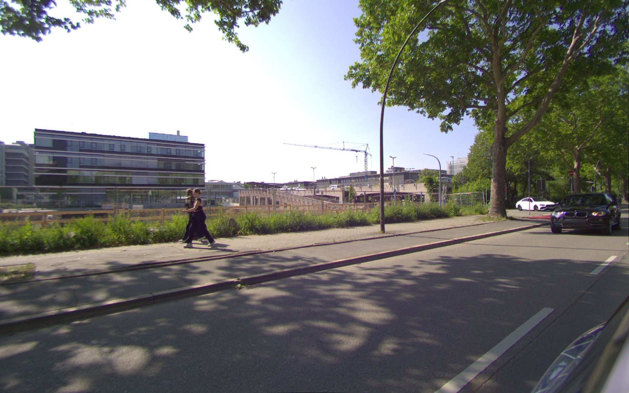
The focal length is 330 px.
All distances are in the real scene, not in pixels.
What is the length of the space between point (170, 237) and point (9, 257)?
395 cm

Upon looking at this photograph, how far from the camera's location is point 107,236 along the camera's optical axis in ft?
33.5

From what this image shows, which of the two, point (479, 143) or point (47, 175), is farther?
point (47, 175)

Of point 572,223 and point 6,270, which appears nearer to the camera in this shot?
point 6,270

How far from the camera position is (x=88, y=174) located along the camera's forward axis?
252ft

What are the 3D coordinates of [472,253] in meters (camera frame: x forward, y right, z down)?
(9.03, 4.51, 1.63)

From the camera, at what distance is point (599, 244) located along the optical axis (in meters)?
10.1

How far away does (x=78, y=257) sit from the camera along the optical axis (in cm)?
775

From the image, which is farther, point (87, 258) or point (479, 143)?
point (479, 143)

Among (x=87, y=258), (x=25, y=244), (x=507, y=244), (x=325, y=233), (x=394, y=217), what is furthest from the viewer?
(x=394, y=217)

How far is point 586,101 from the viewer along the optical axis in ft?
100

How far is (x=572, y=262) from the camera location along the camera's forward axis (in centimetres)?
742

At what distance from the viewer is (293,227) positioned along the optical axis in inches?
552

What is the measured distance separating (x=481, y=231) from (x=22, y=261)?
15350mm

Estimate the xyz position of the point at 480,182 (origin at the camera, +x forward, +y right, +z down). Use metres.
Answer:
(45.65, 23.86, -1.44)

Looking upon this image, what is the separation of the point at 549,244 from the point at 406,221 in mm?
9169

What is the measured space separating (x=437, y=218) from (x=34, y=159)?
8529 cm

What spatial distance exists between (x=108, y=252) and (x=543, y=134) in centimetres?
3782

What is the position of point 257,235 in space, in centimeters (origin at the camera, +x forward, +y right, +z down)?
(1253, -206, 158)

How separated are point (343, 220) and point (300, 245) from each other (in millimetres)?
6716

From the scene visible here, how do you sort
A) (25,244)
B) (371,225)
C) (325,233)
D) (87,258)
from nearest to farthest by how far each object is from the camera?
(87,258) → (25,244) → (325,233) → (371,225)

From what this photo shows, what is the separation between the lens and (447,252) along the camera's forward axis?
30.9 ft

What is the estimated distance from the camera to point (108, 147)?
79.3m
